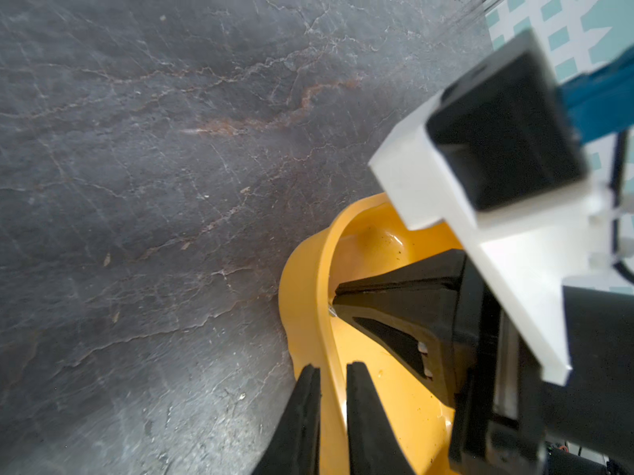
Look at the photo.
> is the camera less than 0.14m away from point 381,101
no
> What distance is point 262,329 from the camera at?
approx. 16.6cm
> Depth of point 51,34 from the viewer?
approx. 12.9cm
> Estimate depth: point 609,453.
approx. 9.1cm
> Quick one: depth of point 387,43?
approx. 29.4cm
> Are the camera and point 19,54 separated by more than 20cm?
no
